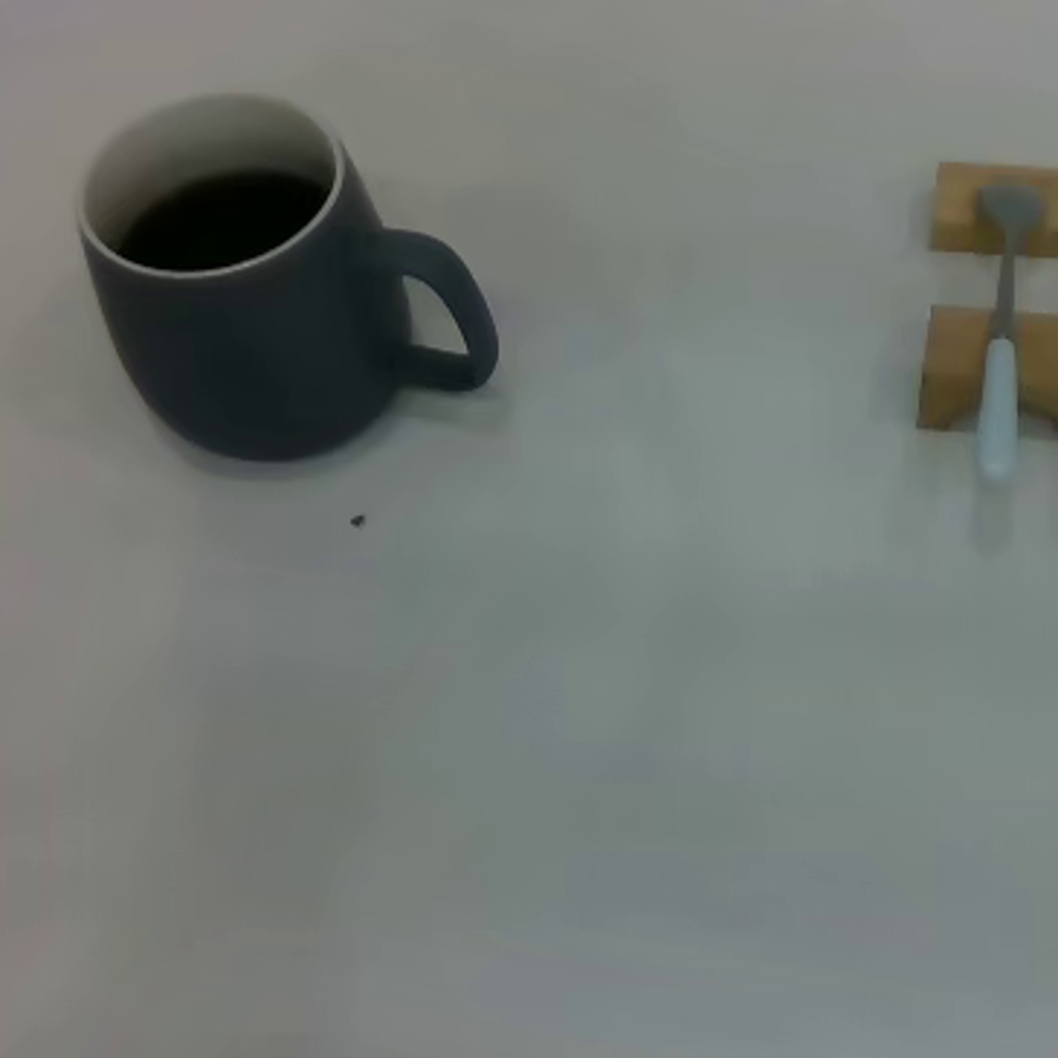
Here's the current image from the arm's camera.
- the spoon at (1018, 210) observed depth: 62.0 cm.
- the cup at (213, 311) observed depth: 52.4 cm.
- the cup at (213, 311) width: 9.1 cm.
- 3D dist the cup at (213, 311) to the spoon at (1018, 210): 27.7 cm.
